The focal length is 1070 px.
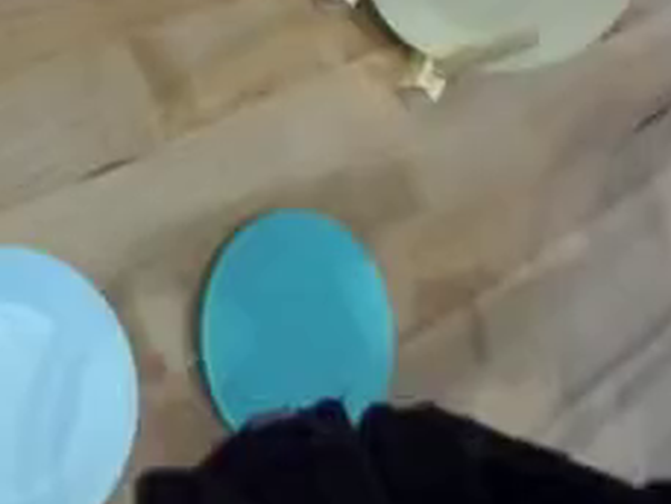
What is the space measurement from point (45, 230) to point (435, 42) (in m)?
0.232

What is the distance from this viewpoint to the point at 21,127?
40.1 centimetres

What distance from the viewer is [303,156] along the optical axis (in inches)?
19.91

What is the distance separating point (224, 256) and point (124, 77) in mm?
85

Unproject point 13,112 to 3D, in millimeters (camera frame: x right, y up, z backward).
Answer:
(-122, 54, -399)

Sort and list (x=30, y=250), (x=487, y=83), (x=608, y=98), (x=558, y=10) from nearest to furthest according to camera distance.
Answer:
(x=30, y=250) < (x=558, y=10) < (x=487, y=83) < (x=608, y=98)

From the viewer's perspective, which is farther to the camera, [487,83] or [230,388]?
[487,83]

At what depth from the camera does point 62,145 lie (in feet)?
1.356

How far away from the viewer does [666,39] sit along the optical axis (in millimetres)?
742

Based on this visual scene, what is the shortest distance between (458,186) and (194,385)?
0.663 feet

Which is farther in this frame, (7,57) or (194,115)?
(194,115)

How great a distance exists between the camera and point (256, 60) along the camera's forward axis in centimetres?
49.2

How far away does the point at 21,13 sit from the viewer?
1.337ft

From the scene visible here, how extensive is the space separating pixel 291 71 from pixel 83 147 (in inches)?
4.87

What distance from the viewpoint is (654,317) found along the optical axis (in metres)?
0.701

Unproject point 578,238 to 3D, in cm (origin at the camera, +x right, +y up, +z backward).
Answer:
(13.4, 0.6, -65.4)

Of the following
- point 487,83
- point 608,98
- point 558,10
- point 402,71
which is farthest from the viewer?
point 608,98

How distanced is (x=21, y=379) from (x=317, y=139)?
19.5 centimetres

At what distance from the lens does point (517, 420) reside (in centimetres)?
59.7

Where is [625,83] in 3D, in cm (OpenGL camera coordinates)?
(16.9, 9.9, -70.4)

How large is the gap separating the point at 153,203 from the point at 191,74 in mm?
61

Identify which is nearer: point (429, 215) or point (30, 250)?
point (30, 250)

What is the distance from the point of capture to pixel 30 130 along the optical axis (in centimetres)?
40.3
